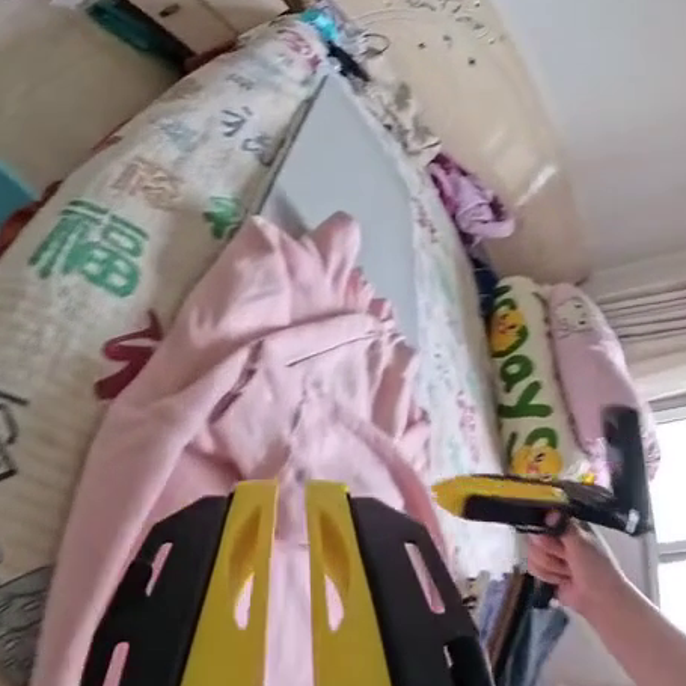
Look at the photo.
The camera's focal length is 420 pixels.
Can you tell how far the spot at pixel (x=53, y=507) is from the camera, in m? Approximately 0.223 metres
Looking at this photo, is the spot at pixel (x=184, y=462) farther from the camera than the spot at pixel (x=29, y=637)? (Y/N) Y
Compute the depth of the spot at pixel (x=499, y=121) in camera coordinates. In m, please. Approximately 1.875 metres
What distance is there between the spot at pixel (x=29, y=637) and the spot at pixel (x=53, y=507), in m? Approximately 0.089 metres
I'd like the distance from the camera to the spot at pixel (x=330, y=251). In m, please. Approximately 0.608 metres
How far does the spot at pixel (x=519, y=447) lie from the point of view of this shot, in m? Approximately 1.460 metres
